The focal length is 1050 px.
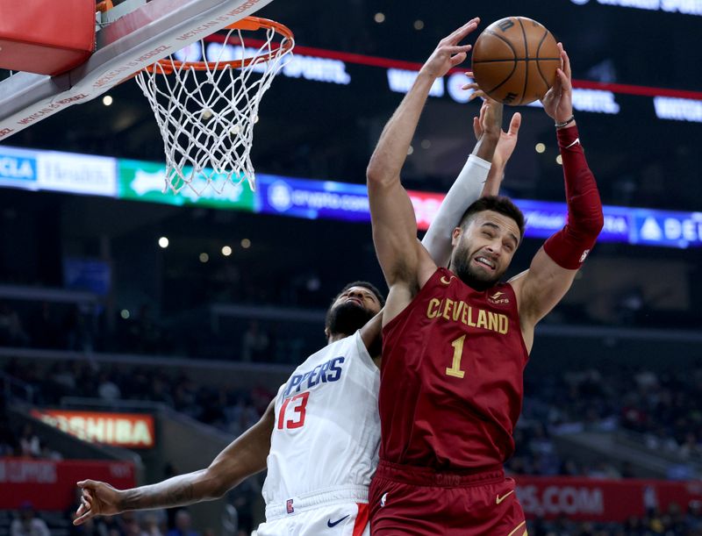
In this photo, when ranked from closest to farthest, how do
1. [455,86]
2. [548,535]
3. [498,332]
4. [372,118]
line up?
[498,332], [548,535], [455,86], [372,118]

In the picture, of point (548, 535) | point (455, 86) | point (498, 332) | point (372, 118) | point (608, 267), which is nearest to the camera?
point (498, 332)

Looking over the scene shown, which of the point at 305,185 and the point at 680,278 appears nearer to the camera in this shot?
the point at 305,185

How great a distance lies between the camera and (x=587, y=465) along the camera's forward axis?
19.8m

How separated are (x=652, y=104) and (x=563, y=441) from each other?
6520 mm

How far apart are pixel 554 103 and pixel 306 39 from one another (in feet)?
59.8

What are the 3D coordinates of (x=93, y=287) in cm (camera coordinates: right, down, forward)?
(-572, 43, 2327)

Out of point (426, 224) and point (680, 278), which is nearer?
point (426, 224)

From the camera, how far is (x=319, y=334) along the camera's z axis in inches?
915

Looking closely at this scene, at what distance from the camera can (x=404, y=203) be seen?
331cm

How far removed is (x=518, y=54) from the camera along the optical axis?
350 centimetres

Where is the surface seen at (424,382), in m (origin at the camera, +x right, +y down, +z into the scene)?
(0.22, 0.34, 3.13)

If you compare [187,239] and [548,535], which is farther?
[187,239]

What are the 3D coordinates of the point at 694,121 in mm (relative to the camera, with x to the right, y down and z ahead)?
(5995, -2557, 18297)

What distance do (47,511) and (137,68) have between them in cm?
960

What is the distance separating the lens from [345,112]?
19.4 metres

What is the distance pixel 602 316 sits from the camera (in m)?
27.2

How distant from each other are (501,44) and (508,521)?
1583 millimetres

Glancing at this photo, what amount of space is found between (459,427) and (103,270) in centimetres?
2127

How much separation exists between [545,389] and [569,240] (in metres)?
20.1

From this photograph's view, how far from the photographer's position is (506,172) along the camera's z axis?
23094 millimetres

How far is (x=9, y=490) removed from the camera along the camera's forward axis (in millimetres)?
12531

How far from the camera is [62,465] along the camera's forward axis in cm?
1280
